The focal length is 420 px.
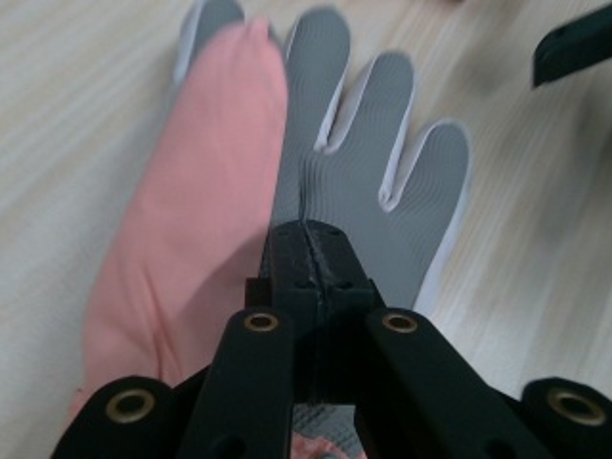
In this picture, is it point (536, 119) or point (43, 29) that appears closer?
point (43, 29)

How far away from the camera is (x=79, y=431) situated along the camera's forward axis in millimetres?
49

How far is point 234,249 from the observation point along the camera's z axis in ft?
0.385

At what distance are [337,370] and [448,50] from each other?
0.600 feet

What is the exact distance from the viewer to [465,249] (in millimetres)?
173

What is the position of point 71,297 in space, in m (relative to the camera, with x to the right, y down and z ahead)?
(-0.076, 0.022, 0.128)

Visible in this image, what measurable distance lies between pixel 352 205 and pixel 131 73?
0.338 feet

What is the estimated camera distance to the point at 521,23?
228 millimetres

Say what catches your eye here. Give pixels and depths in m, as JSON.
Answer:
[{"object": "grey fabric", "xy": [360, 163], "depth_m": 0.155}]

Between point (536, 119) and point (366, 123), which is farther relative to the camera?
point (536, 119)

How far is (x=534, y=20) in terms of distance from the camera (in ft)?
0.759

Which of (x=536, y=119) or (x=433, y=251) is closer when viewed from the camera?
(x=433, y=251)

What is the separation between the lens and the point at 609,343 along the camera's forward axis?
0.175 m

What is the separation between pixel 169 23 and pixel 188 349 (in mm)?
140

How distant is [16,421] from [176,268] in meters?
0.066

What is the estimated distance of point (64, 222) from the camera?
0.442 ft

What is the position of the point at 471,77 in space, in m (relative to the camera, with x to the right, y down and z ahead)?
(0.079, -0.073, 0.206)

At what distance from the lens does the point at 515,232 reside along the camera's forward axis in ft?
0.596
